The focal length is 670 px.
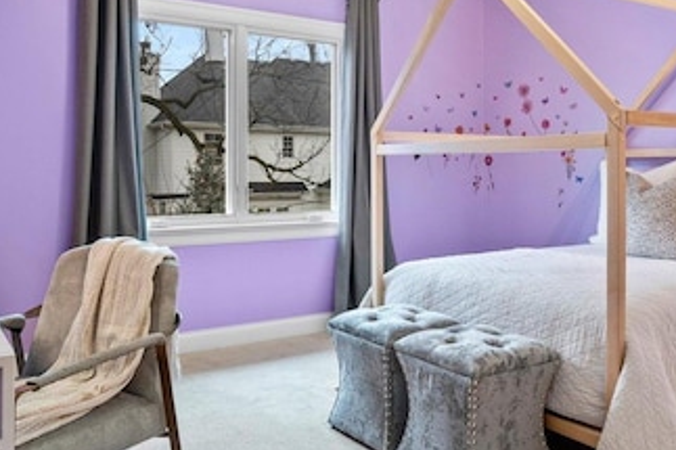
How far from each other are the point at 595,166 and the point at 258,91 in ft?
7.26

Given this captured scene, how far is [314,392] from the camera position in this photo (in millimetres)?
3318

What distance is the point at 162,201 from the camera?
13.0 feet

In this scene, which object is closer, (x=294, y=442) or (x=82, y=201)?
(x=294, y=442)

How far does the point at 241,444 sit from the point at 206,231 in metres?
1.54

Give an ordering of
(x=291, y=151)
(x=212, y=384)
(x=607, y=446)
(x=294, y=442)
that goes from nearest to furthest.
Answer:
1. (x=607, y=446)
2. (x=294, y=442)
3. (x=212, y=384)
4. (x=291, y=151)

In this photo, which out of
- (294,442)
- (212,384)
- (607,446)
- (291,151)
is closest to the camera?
(607,446)

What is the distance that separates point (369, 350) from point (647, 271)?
3.92 ft

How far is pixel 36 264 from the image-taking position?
3.51 metres

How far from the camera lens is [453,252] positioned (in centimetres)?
503

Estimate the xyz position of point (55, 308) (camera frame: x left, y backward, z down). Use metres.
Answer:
(0.93, -2.28, 0.27)

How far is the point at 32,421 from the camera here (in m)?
1.74

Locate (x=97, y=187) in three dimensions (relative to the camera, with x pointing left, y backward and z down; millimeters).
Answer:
(1246, -3527, -203)

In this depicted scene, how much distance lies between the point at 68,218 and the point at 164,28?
1.24m

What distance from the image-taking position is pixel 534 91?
4.65 meters

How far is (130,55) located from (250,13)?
2.73 ft

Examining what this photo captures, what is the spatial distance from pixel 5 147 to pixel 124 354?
6.42 feet

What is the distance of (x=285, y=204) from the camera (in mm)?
4396

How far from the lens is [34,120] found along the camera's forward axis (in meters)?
3.45

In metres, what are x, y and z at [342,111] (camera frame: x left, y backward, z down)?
(-0.03, -4.41, -0.75)

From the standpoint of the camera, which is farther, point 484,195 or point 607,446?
point 484,195

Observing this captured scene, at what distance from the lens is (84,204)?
346cm

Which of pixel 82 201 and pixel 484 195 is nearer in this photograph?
pixel 82 201
